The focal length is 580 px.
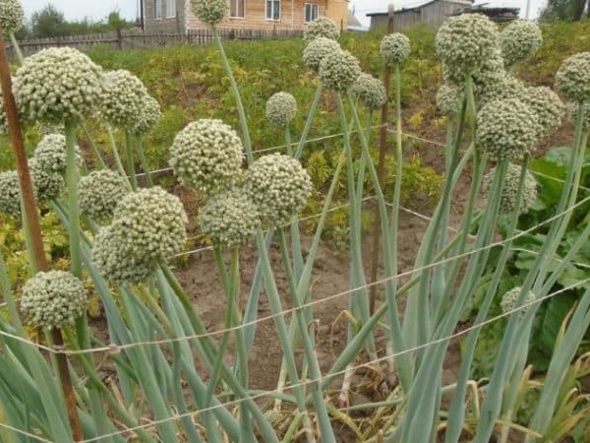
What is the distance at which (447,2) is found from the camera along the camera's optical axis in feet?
74.7

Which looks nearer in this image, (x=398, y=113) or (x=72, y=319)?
(x=72, y=319)

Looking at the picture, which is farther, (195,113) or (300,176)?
(195,113)

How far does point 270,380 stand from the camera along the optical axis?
2494 millimetres

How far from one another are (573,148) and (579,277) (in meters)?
1.32

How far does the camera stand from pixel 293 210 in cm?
102

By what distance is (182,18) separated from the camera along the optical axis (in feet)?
66.6

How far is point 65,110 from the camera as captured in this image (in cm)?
86

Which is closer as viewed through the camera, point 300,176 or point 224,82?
point 300,176

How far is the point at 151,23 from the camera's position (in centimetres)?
2420

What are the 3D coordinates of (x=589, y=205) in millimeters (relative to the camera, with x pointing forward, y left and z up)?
(2803, -1370, 76)

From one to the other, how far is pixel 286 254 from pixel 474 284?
0.44m

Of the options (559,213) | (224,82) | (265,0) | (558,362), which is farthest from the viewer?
(265,0)

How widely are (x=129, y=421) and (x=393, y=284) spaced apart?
29.8 inches

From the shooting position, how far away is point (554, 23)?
28.3ft

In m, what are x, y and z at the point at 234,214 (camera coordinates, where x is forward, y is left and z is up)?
(0.95, 0.10, 0.01)

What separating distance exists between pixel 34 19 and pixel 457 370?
3241 centimetres

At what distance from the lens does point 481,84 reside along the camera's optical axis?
4.16 feet

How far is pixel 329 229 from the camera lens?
12.3 feet

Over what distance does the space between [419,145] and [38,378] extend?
161 inches

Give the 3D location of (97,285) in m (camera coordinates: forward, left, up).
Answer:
(1.33, 0.46, -0.15)

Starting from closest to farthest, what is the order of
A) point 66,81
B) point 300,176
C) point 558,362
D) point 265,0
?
point 66,81 → point 300,176 → point 558,362 → point 265,0

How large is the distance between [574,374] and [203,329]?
1.36m
